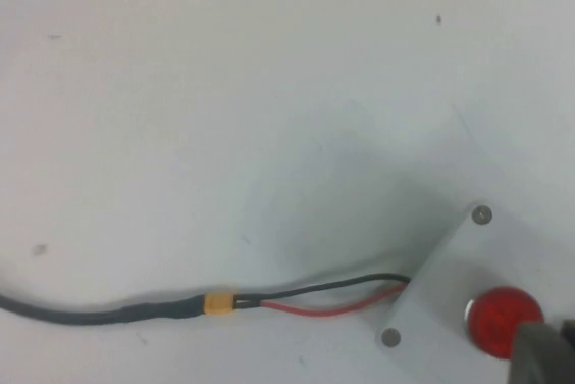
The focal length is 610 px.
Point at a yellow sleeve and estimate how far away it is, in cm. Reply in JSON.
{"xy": [218, 303], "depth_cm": 31.6}
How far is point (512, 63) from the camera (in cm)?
29.9
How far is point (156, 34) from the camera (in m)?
0.34
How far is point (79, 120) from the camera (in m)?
0.35
